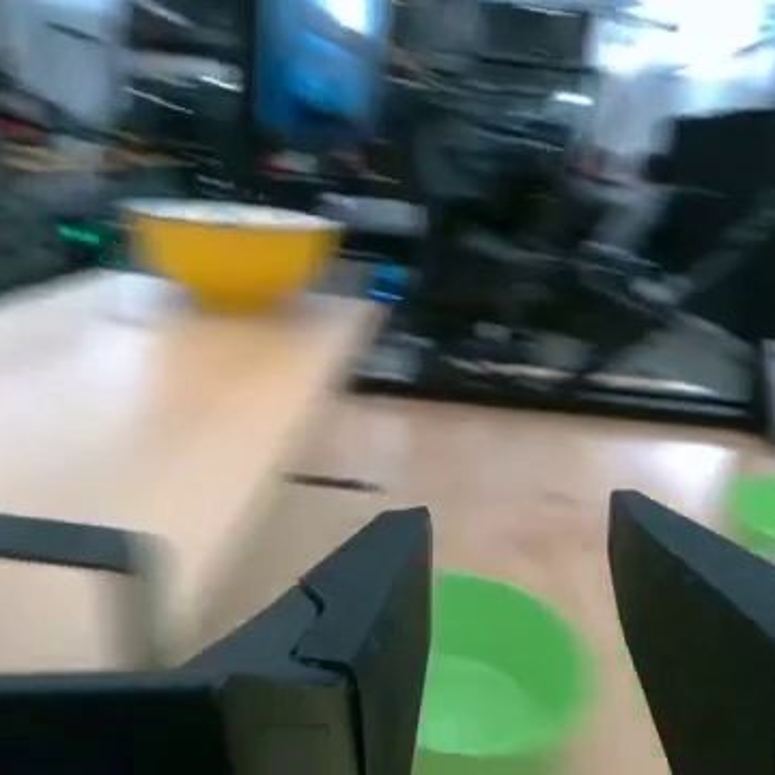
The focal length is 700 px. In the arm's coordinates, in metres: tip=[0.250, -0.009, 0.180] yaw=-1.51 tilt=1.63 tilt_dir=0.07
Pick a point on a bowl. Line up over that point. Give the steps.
Bowl: pixel (244, 255)
Spot straight below the gripper: (481, 737)
Gap right in the picture ≈ -0.124 m
Gap up in the picture ≈ 0.285 m
Picture right, in the arm's axes = (cos(yaw), sin(yaw)) = (cos(-1.51), sin(-1.51)) = (0.061, -0.998)
Picture up, in the arm's axes = (-sin(yaw), cos(yaw)) = (0.998, 0.061)
Move = gap right × picture right + gap up × picture up = -0.124 × (0.061, -0.998) + 0.285 × (0.998, 0.061) = (0.277, 0.141) m
Target = tip + move = (0.250, -0.009) + (0.277, 0.141) = (0.527, 0.132) m
Distance to move = √(0.277² + 0.141²) = 0.311 m
Lined up to begin with (within 0.02 m)? 0.311 ≥ 0.02, so no
